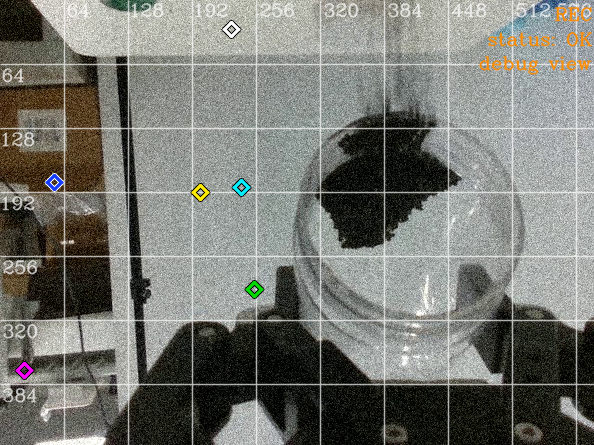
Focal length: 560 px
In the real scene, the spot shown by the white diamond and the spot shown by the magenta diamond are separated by 244.2 centimetres, point to point.
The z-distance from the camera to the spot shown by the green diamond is 114.5 centimetres.
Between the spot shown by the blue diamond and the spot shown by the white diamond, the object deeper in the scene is the spot shown by the blue diamond.
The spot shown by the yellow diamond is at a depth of 112.3 centimetres.
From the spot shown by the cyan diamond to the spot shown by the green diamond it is 21.0 centimetres.
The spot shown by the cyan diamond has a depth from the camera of 113.0 centimetres.
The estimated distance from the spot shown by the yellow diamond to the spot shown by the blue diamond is 38.9 centimetres.
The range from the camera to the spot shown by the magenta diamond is 263.7 centimetres.
